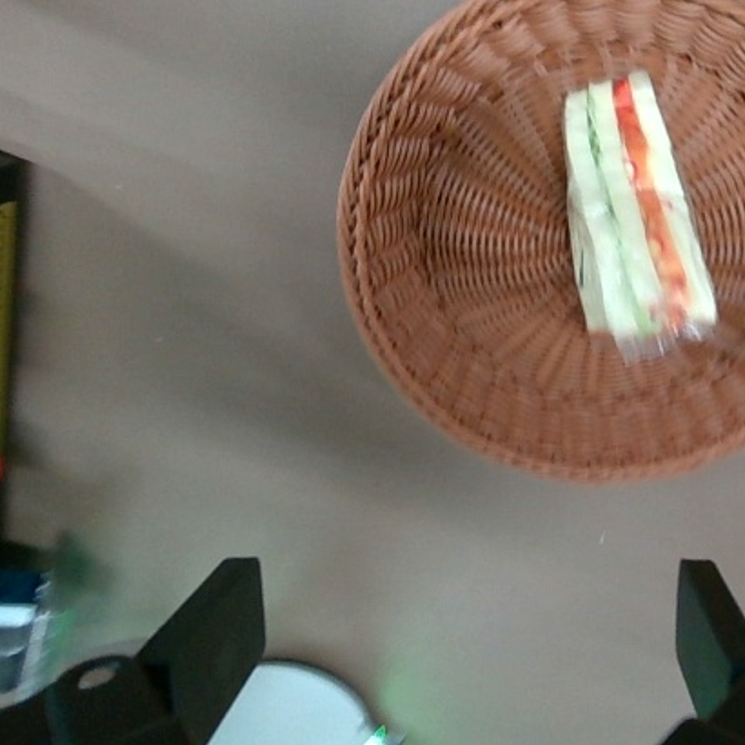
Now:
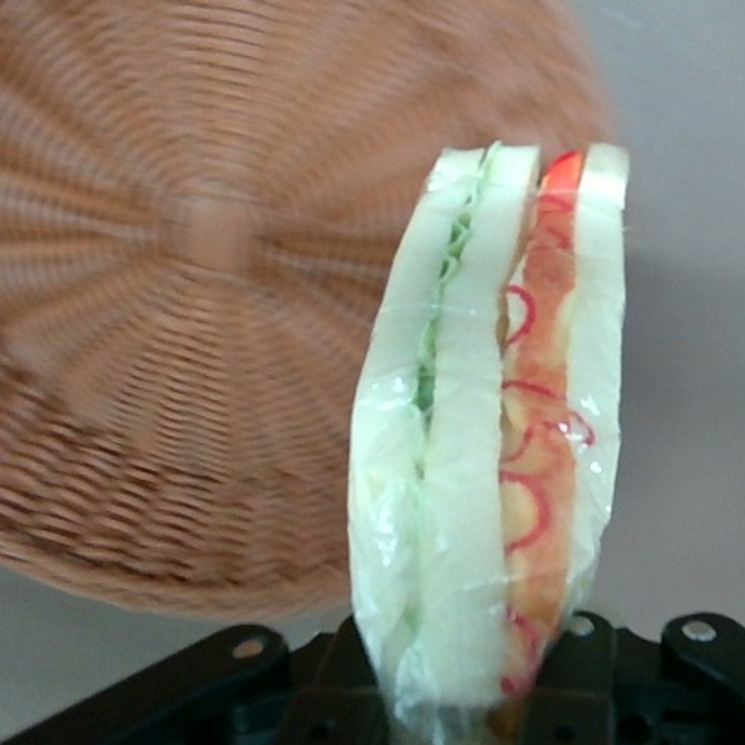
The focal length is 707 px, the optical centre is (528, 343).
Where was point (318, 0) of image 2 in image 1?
[710, 118]
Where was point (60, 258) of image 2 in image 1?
[490, 240]
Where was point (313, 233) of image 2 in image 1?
hidden
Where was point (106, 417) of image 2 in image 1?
[487, 341]
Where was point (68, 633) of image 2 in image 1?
[405, 467]
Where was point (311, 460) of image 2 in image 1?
[611, 390]
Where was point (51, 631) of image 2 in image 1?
[395, 464]
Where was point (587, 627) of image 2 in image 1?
on the gripper
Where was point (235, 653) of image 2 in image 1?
on the gripper
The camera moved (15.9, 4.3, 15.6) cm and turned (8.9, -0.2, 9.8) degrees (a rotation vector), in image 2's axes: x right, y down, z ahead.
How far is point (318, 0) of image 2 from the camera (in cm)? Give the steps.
Same point in image 1: (710, 118)
Lens distortion: small
With the camera's turn undone = (710, 118) rotated by (-8.9, 0.2, -9.8) degrees = (675, 207)
Shift in x = 675 - 318 = 357 px
Pixels from centre = 675 - 528 = 147 px
Depth = (focal length * move right - pixels from centre * move ahead) / shift = (707 * 15.9 - 147 * 15.6) / 357 = (11241.3 - 2293.2) / 357 = 8948.1 / 357 = 25.1 cm
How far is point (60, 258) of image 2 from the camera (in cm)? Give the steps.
Same point in image 1: (490, 240)
Lens distortion: small
With the camera's turn undone = (490, 240) rotated by (-8.9, 0.2, -9.8) degrees = (485, 358)
Shift in x = 485 - 60 = 425 px
Pixels from centre = 485 - 528 = -43 px
Depth = (focal length * move right - pixels from centre * move ahead) / shift = (707 * 15.9 - (-43) * 15.6) / 425 = (11241.3 - (-670.8)) / 425 = 11912.1 / 425 = 28.0 cm
